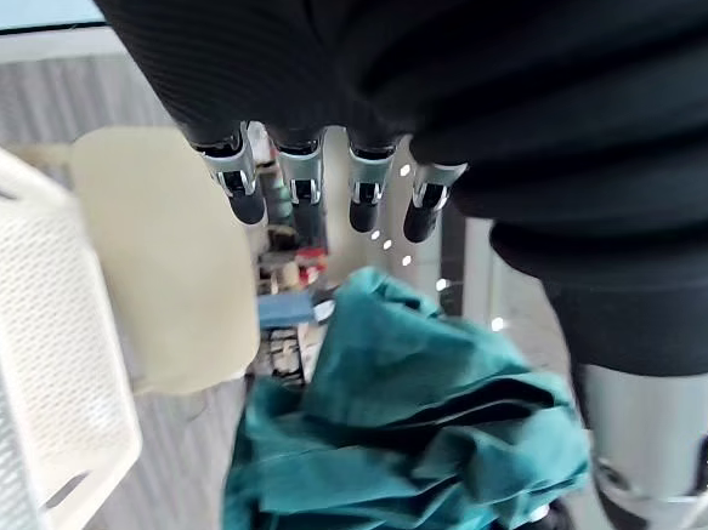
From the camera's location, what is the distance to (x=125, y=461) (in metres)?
0.467

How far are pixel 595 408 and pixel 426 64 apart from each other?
0.123 metres

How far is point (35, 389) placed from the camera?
0.468 meters

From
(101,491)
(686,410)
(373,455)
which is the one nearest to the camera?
(686,410)

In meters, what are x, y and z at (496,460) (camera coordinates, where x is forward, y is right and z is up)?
(0.166, 0.067, -0.093)

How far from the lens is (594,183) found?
0.056 m

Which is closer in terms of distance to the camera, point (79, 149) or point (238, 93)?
point (238, 93)

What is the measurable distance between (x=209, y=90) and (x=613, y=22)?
75 mm

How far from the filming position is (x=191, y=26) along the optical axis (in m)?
0.067

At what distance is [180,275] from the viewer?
528 mm

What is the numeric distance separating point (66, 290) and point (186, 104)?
0.487 meters

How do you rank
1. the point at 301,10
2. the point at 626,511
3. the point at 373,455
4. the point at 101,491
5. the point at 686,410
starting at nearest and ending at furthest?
1. the point at 301,10
2. the point at 686,410
3. the point at 626,511
4. the point at 373,455
5. the point at 101,491

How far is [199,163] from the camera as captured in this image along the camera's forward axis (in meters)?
0.502

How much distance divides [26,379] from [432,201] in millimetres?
553

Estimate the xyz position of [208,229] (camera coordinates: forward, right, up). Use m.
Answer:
(0.531, -0.203, 0.048)

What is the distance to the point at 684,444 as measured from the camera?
106mm

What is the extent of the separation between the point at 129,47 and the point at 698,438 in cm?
18.0

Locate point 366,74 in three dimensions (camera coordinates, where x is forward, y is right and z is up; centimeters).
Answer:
(6.7, 0.2, 3.3)

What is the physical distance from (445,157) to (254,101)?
0.048m

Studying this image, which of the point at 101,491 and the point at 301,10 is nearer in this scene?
the point at 301,10

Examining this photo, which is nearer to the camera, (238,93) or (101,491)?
(238,93)

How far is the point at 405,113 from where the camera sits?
0.069 m

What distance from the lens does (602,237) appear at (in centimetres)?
6.6
